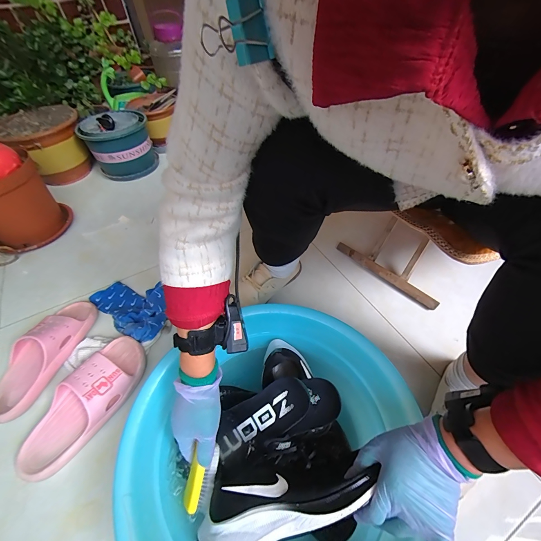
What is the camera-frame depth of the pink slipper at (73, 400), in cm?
50.4
